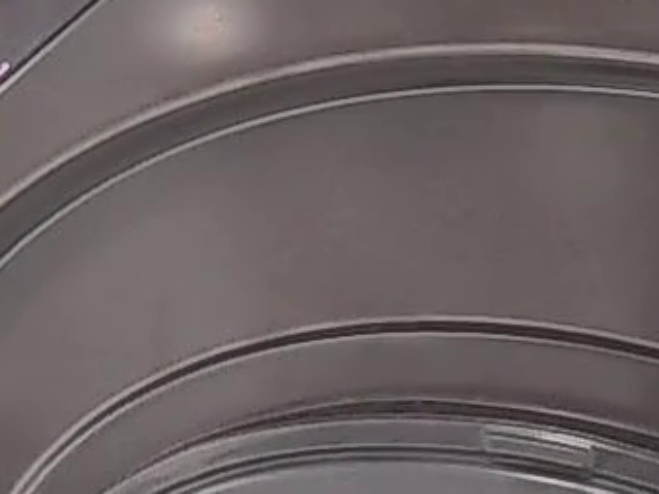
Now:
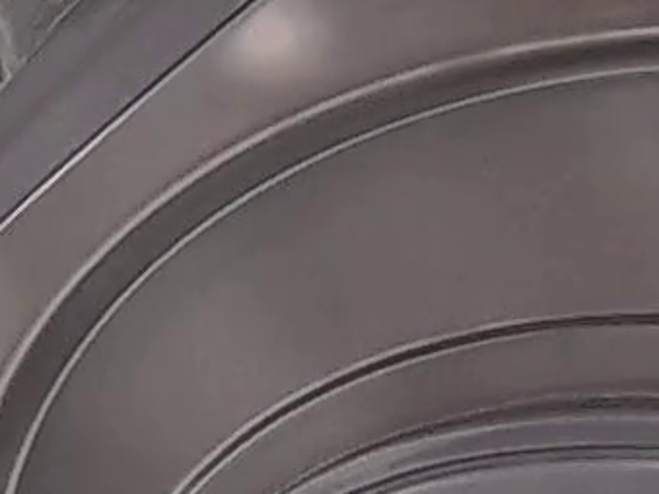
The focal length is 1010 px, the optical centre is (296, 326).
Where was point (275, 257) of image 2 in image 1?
[105, 259]
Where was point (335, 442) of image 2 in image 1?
[164, 438]
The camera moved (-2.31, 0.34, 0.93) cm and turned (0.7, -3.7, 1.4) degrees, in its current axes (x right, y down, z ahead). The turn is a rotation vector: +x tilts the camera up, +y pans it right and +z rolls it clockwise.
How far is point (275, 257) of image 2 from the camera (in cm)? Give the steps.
Match in image 1: (105, 259)
Lens distortion: small
Without the rotation = (105, 259) rotated by (-0.7, 3.7, -1.4) degrees = (171, 276)
Disparity in x = 171 - 275 = -104 px
Pixels from centre = 171 - 296 = -125 px
Depth = (focal length × move right - pixels from centre × move ahead) / disparity = (1010 × (-2.31) - (-125) × 0.93) / (-104) = (-2333.1 - (-116.25)) / (-104) = -2216.85 / (-104) = 21.3 cm
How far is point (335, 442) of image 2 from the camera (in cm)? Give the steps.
Match in image 1: (164, 438)
Lens distortion: small
Without the rotation = (164, 438) rotated by (-0.7, 3.7, -1.4) degrees = (233, 452)
Disparity in x = 233 - 335 = -102 px
Pixels from centre = 233 - 296 = -63 px
Depth = (focal length × move right - pixels from centre × move ahead) / disparity = (1010 × (-2.31) - (-63) × 0.93) / (-102) = (-2333.1 - (-58.59)) / (-102) = -2274.51 / (-102) = 22.3 cm
